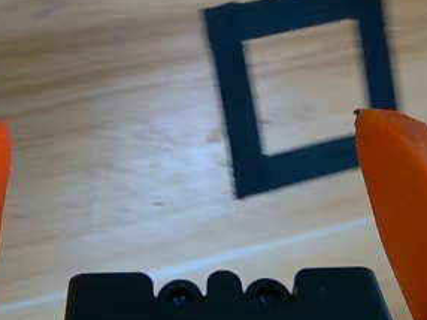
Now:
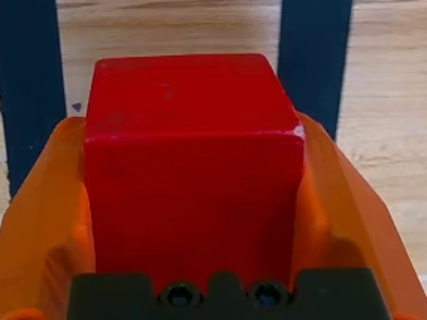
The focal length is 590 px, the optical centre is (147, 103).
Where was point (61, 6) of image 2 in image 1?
[252, 66]
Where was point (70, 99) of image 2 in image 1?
[262, 118]
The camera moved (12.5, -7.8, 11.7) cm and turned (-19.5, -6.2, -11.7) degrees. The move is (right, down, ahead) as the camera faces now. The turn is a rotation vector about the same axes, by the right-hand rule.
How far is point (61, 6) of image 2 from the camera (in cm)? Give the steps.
Match in image 1: (252, 66)
Lens distortion: small
With the camera's turn undone = (252, 66) rotated by (19.5, 6.2, 11.7) degrees = (359, -119)
Disparity in x = 359 − 61 = 298 px
Pixels from centre = 359 − 147 = 212 px
Depth = (focal length × move right − pixels from centre × move ahead) ÷ disparity = (590 × 12.5 − 212 × 11.7) ÷ 298 = (7375 − 2480.4) ÷ 298 = 4894.6 ÷ 298 = 16.4 cm
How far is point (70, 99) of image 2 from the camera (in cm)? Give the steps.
Match in image 1: (262, 118)
Lens distortion: small
With the camera's turn undone = (262, 118) rotated by (19.5, 6.2, 11.7) degrees = (353, -58)
Disparity in x = 353 − 70 = 283 px
Pixels from centre = 353 − 147 = 206 px
Depth = (focal length × move right − pixels from centre × move ahead) ÷ disparity = (590 × 12.5 − 206 × 11.7) ÷ 283 = (7375 − 2410.2) ÷ 283 = 4964.8 ÷ 283 = 17.5 cm
